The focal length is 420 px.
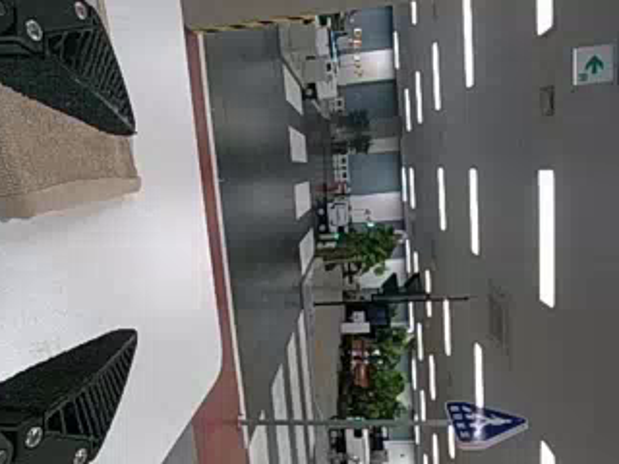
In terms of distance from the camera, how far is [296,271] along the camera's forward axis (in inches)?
250.07

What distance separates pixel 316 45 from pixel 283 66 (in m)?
1.039

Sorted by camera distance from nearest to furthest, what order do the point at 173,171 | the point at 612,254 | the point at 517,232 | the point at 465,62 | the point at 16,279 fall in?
the point at 16,279 → the point at 173,171 → the point at 612,254 → the point at 517,232 → the point at 465,62

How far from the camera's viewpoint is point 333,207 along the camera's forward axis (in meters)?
9.791

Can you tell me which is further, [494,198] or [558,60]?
[494,198]

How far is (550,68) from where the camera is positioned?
3612 millimetres

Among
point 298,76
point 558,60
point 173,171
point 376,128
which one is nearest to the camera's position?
point 173,171

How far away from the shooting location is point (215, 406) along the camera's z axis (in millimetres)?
2879

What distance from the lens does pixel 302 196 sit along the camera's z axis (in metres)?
7.491

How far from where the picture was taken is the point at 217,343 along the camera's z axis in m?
0.586

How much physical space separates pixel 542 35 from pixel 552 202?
1458 millimetres

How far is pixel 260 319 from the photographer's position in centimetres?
412.7

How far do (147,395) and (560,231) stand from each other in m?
4.008

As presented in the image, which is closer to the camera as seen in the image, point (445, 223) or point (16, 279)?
point (16, 279)

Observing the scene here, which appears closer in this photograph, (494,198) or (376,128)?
(494,198)

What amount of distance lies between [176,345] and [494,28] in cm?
562.5

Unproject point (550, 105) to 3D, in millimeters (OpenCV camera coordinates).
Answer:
(2072, -1093, 3645)

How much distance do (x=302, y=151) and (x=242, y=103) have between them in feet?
12.811

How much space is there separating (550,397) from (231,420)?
3086mm

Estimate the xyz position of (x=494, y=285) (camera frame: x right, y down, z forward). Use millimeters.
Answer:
(2469, 713, 5678)

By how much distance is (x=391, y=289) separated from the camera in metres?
6.825

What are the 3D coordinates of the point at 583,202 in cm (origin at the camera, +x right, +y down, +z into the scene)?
(209.3, -23.0, 324.8)

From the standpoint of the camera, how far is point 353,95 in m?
11.589
